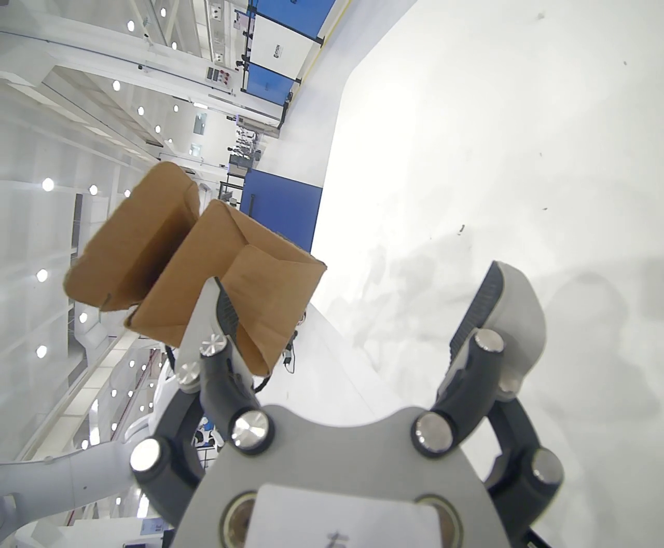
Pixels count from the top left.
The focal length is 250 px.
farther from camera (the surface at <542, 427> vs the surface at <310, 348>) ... The surface at <310, 348>.
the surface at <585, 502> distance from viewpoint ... 13.8 centimetres.
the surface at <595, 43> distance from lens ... 16.8 centimetres.
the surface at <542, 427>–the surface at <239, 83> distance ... 615.1 centimetres.
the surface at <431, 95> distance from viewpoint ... 33.5 centimetres.
